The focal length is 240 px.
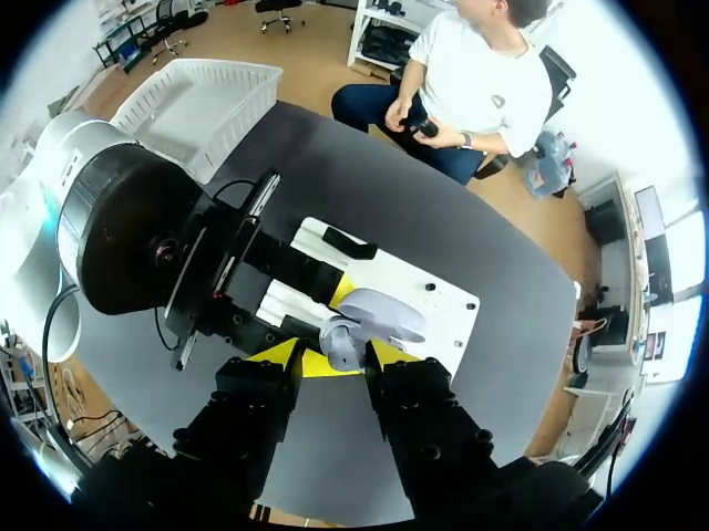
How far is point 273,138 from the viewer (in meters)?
0.349

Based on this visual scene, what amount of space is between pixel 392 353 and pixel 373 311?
22 millimetres

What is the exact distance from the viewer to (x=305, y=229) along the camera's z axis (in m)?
0.313

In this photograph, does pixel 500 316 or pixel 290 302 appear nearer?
pixel 290 302

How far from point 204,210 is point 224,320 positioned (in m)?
0.060

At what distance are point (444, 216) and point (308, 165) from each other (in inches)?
9.21

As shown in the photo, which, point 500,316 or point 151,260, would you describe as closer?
point 151,260

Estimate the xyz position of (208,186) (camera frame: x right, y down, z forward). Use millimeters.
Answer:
(-210, -113, 316)

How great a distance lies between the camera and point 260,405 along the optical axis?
0.204 ft

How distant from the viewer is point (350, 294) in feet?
0.368

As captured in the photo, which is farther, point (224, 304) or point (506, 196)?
point (506, 196)

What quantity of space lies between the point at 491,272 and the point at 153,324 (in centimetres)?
55.3

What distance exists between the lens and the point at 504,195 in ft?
4.400

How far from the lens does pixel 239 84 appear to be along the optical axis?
34.6 centimetres

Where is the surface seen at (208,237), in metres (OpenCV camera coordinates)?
(-0.069, -0.011, 0.107)

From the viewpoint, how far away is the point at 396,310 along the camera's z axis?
0.108 metres

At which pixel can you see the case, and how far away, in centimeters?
(372,321), 10.8 centimeters

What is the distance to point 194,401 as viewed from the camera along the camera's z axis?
0.244 m
